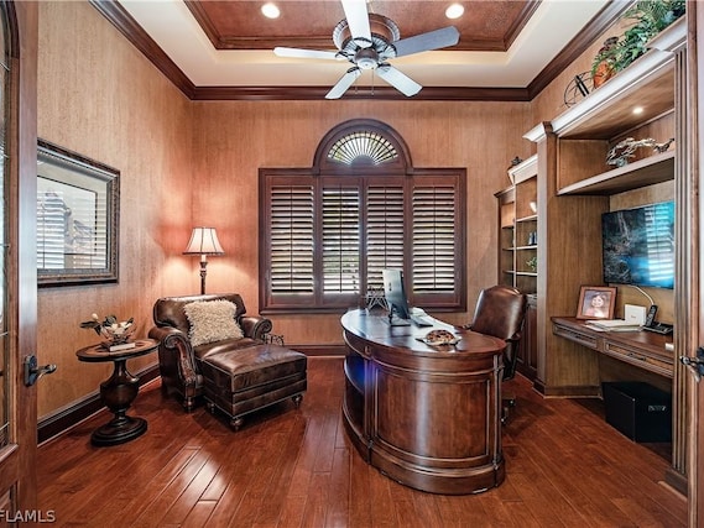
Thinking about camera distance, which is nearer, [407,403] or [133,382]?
[407,403]

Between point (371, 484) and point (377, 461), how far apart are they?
0.47ft

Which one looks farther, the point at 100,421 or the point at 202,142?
the point at 202,142

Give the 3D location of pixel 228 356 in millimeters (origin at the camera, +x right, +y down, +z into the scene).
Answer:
(-1059, 797, 3116)

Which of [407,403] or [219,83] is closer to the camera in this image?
[407,403]

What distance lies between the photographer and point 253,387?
9.60 ft

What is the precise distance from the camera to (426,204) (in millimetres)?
4835

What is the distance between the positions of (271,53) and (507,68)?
9.36 ft

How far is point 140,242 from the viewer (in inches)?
152

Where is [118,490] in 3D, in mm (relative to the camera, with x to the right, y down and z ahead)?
(-1362, 1322, 2140)

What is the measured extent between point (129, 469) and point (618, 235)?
421 centimetres

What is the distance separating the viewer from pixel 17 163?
1174 millimetres

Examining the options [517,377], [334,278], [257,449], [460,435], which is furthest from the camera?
[334,278]

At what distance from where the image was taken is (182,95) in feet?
15.4

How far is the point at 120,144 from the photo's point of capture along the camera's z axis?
3511 millimetres

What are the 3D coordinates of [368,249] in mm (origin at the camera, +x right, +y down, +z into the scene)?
(224, -202, 4843)

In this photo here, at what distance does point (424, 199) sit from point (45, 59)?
392 centimetres

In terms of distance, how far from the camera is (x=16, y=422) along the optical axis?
1.18m

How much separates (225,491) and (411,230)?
3.59m

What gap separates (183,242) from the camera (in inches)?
188

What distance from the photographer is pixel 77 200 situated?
2996 mm

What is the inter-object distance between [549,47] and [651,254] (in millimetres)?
2509

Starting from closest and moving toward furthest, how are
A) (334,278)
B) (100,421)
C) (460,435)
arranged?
(460,435)
(100,421)
(334,278)
